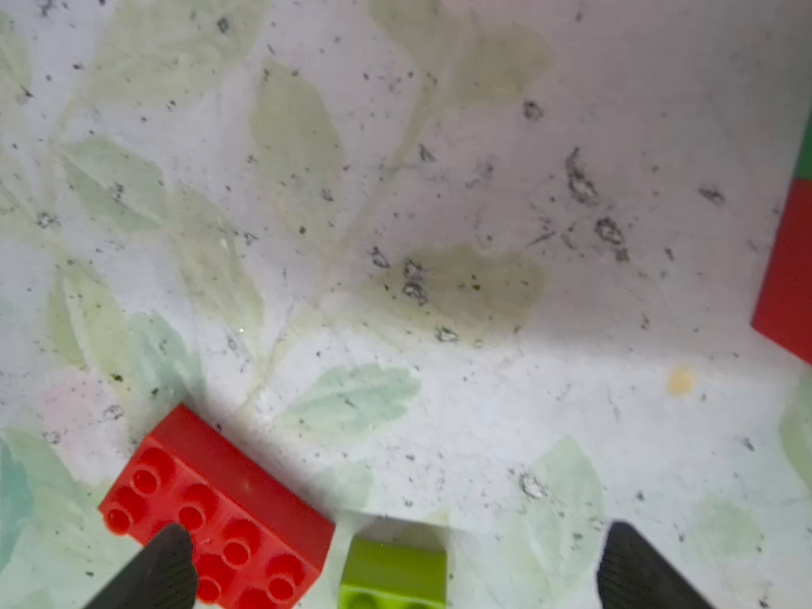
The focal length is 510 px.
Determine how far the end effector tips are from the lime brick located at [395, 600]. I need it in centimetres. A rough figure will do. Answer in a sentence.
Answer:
The distance separating the lime brick located at [395, 600] from the fingertips is 7 cm.
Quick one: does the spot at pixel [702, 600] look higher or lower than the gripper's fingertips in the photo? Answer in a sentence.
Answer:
In the photo, the spot at pixel [702, 600] appears lower than the gripper's fingertips.
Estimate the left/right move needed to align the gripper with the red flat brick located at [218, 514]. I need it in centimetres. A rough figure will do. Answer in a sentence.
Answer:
The lateral shift required before the jaws line up with the red flat brick located at [218, 514] is 5 cm left.
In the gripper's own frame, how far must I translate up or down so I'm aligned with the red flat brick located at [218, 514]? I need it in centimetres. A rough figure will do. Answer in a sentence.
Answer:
The TCP, moving up or down in the tool frame to center on the red flat brick located at [218, 514], needs to go 4 cm down.
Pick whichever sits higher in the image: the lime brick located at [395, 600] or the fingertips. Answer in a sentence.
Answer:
The fingertips are higher in the image.
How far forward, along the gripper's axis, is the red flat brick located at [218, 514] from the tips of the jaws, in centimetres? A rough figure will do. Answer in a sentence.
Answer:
In the pointing direction, the distance still to close between the jaws and the red flat brick located at [218, 514] is 4 cm.
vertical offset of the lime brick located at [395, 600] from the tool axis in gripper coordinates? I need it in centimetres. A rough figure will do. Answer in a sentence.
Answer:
In gripper coordinates, the vertical correction needed to align with the lime brick located at [395, 600] is 6 cm down.
